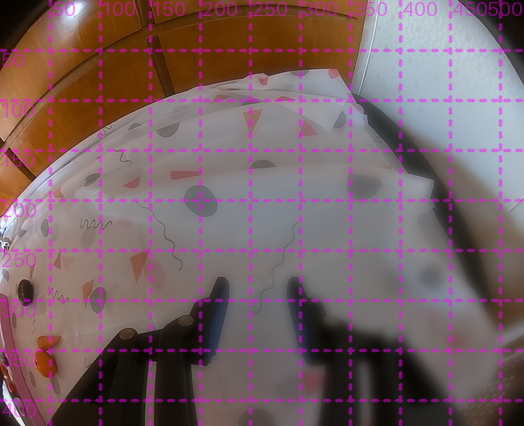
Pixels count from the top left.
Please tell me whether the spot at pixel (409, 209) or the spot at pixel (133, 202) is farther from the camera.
the spot at pixel (133, 202)
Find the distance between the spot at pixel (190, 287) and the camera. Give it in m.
0.162 m
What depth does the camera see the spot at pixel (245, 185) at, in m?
0.155 m
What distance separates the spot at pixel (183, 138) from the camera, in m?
0.210 m
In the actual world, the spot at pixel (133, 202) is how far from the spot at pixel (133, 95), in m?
0.216 m
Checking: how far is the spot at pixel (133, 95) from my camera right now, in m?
0.231 m
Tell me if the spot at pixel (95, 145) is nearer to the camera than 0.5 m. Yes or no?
yes
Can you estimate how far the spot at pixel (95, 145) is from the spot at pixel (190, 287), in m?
0.313 m
